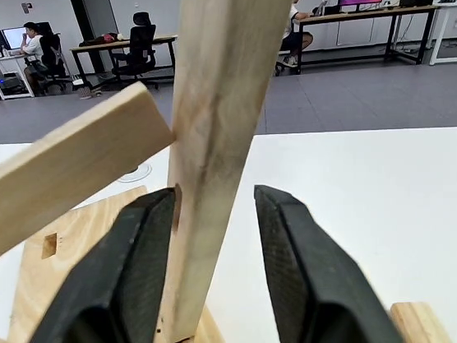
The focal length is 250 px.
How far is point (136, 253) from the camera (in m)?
0.06
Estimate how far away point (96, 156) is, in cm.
9.2
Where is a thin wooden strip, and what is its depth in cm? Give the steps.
Location: (25, 192)
Edges: (30, 146), (70, 208)
Span in the image = sqrt((70 - 30)**2 + (208 - 146)**2) = 74 px
Actual span ~ 2.8 cm
Depth = focal length * actual span / span in the image = 250 * 2.8 / 74 = 9.5 cm
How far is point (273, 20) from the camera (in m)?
0.07
